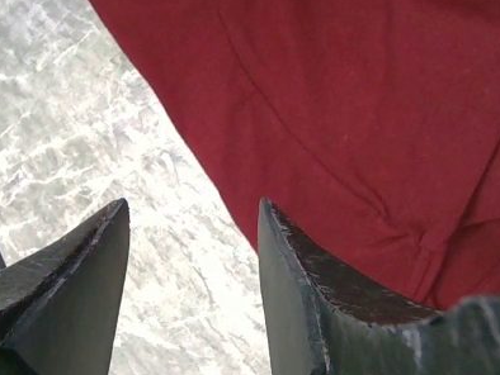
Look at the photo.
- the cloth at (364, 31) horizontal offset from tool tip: Right: 9.1 centimeters
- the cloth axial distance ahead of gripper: 15.0 centimeters
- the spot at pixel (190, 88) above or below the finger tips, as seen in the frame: Above
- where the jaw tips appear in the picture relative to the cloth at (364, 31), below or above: Below
